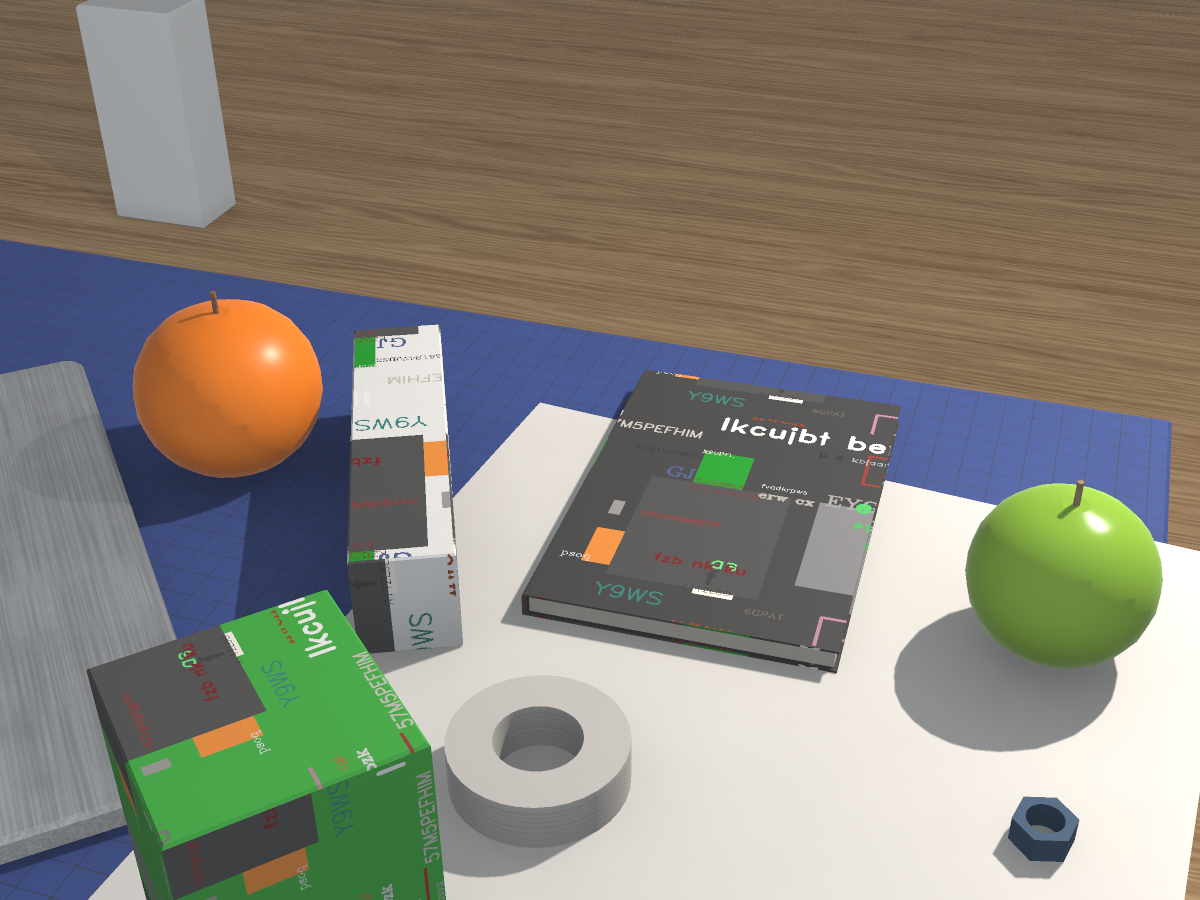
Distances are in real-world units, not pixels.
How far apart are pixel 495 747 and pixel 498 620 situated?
0.273 feet

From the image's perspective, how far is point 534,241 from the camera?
9.100 ft

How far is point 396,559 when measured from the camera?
56.0 centimetres

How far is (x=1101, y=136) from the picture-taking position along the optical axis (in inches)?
125.31

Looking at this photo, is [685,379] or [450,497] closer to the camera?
[450,497]

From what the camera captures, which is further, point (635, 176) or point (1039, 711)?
point (635, 176)

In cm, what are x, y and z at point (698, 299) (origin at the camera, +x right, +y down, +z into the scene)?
(17.0, -25.9, 257.2)

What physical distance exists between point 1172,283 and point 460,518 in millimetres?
2240

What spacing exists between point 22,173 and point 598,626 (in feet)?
9.250

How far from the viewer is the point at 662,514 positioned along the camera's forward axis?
642mm

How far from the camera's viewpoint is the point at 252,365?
64.6cm

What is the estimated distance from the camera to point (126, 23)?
2644 mm

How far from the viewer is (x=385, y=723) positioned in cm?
38.3

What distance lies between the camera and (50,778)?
1.683 feet

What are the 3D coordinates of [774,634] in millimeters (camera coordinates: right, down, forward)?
(67, 71, 575)

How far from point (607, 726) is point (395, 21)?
11.927ft

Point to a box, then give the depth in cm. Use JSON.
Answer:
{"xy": [401, 494], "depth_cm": 59.5}

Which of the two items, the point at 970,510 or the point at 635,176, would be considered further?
the point at 635,176
